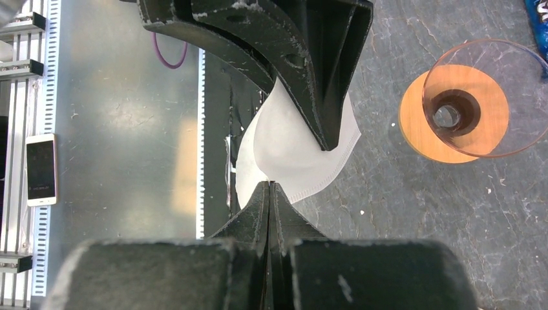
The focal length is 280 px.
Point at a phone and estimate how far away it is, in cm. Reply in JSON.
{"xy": [41, 159], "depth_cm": 60.3}
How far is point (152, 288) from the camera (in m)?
0.03
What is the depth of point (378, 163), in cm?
48.3
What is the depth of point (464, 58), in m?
0.32
